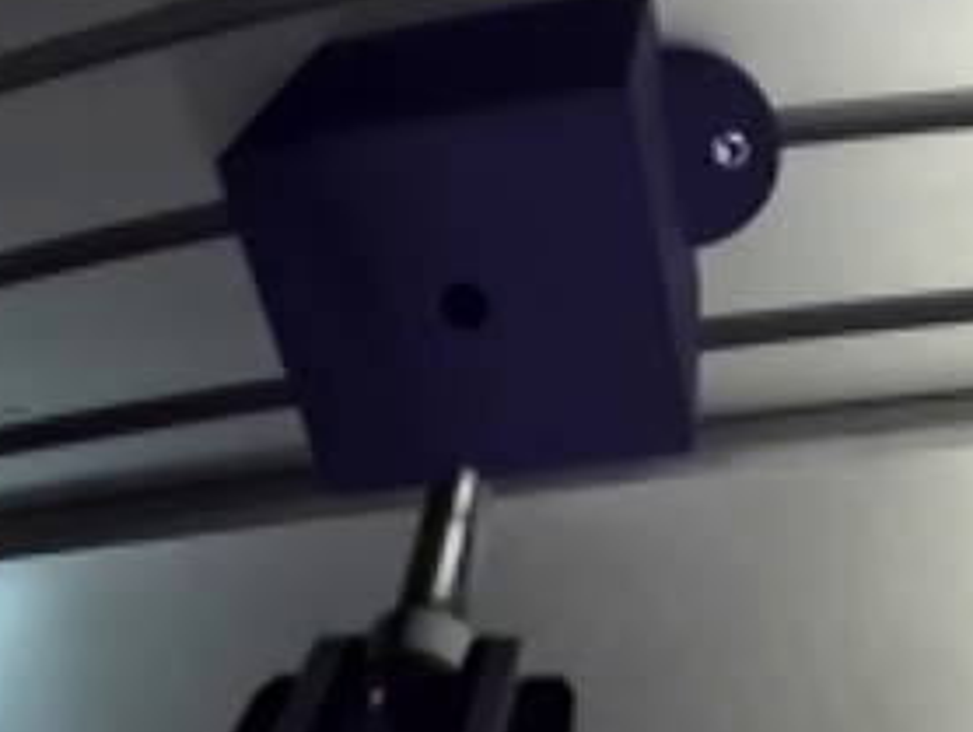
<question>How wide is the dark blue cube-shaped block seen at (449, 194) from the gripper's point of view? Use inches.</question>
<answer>3.0 in</answer>
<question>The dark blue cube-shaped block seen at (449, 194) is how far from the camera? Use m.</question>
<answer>0.225 m</answer>
